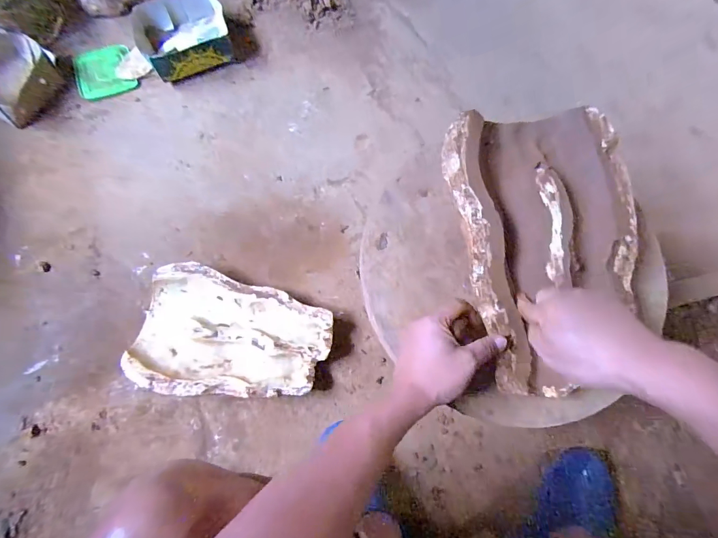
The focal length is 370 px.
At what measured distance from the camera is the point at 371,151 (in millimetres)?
847

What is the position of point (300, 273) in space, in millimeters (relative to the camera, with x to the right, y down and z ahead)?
(-121, 10, 764)

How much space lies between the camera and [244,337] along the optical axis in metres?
0.680

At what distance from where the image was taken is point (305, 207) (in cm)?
79.9

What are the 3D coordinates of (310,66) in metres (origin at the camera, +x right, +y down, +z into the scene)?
(-0.117, -0.489, 0.893)

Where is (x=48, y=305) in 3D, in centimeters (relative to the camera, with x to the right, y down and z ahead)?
(-63.4, 7.5, 75.6)

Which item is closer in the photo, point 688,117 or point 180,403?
point 180,403

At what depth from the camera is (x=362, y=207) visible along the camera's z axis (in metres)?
0.808

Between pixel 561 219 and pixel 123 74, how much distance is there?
0.979 meters

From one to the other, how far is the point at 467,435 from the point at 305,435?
305 mm

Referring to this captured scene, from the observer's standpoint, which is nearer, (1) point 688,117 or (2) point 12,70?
(1) point 688,117

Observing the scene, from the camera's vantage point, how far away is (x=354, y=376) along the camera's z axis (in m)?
0.721

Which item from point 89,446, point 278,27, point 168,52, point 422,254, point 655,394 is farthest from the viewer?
point 278,27

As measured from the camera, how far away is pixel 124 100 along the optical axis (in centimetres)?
86.4

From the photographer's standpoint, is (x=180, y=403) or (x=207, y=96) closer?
(x=180, y=403)

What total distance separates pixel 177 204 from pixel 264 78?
0.364 meters

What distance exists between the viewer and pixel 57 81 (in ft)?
2.764

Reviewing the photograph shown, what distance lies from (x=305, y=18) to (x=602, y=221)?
850mm

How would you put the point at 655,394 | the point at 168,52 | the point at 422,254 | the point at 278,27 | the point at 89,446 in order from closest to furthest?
the point at 655,394
the point at 422,254
the point at 89,446
the point at 168,52
the point at 278,27

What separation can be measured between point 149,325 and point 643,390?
739 mm

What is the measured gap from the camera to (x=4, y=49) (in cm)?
97.9

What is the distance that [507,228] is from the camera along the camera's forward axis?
0.477m

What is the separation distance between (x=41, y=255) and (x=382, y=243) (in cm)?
71.5
